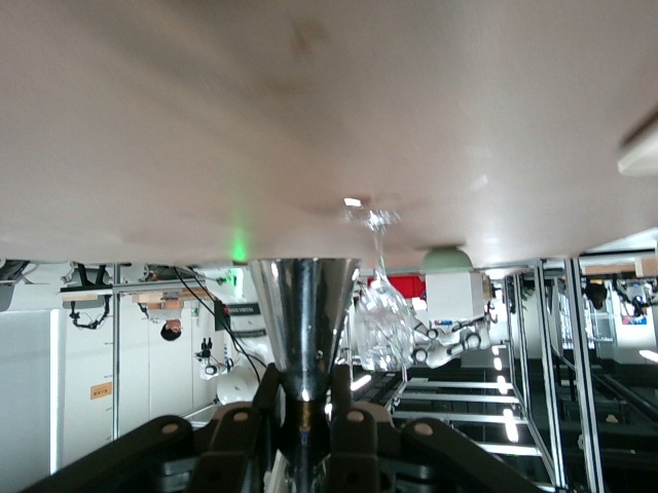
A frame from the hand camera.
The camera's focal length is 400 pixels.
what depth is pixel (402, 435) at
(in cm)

11.0 centimeters.

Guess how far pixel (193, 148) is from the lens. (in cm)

26.0 centimeters.

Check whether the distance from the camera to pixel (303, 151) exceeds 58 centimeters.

No.

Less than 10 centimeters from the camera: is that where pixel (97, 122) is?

No.

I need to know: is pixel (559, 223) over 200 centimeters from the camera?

No.

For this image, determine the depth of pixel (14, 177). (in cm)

29.3 centimeters.

